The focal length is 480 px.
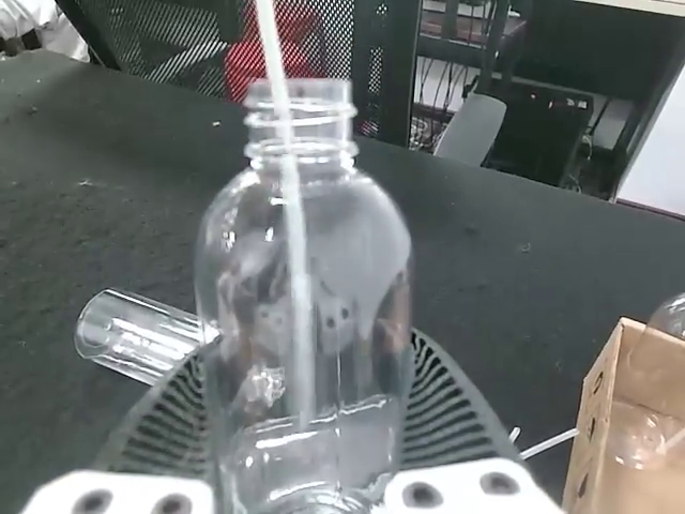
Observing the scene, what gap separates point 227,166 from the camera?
16.65 inches

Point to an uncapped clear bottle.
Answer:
(305, 290)

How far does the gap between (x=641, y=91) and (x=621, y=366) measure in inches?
65.67

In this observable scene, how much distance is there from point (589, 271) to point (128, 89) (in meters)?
0.498

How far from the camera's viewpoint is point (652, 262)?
12.98 inches

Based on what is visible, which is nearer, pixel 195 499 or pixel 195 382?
pixel 195 499

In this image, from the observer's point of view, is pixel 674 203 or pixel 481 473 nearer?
pixel 481 473

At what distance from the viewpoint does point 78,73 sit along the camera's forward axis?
1.909ft

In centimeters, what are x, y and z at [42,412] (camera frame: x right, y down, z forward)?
(-14.9, 8.1, 24.6)

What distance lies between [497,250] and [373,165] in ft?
0.465

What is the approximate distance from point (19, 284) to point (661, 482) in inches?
14.78

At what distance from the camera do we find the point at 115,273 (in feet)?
1.045

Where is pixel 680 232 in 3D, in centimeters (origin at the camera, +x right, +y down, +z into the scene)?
(25.0, -1.4, 35.4)

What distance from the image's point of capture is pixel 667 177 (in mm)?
1614

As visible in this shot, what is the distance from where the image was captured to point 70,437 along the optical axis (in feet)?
0.780

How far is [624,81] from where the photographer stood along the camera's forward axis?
1564 mm

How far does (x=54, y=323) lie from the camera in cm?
28.8

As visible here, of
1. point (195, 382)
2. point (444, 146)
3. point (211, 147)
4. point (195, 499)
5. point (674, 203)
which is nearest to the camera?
point (195, 499)
